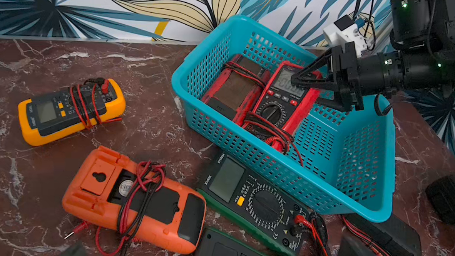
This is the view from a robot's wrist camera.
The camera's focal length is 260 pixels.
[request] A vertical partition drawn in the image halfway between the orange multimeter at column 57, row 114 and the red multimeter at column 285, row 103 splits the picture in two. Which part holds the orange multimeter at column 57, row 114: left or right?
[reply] left
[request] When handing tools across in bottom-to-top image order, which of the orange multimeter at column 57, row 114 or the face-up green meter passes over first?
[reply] the face-up green meter
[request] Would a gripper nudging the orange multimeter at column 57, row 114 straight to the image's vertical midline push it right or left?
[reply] right
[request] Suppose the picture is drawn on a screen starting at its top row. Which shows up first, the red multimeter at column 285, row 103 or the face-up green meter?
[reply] the red multimeter
